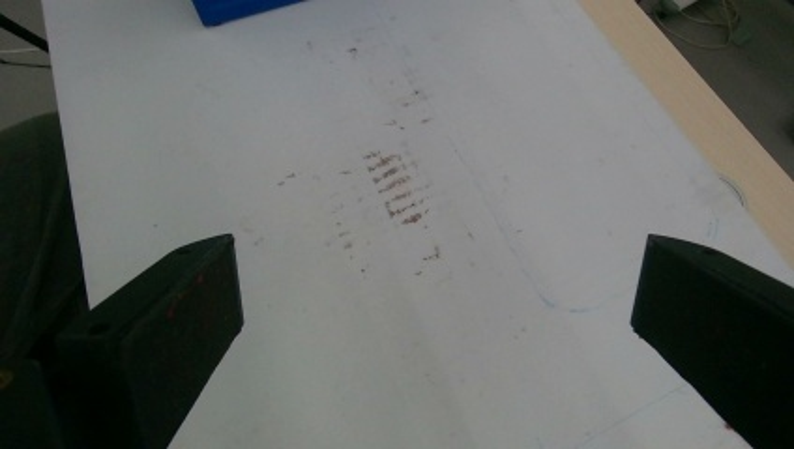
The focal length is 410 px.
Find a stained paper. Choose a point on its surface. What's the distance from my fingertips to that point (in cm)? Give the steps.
Where the fingertips would meet: at (428, 247), depth ~ 11.2 cm
Stained paper: at (394, 309), depth ~ 29.4 cm
Ahead = object depth - fingertip depth = 29.4 - 11.2 = 18.2 cm
Right of the fingertips ~ -1.0 cm
Down from the fingertips ~ 5.5 cm
Distance = sqrt(ahead**2 + right**2 + down**2) = sqrt(18.2**2 + (-1.0)**2 + 5.5**2) = 19.0 cm
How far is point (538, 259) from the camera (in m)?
0.315
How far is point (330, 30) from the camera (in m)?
0.393
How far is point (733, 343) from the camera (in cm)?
6.9
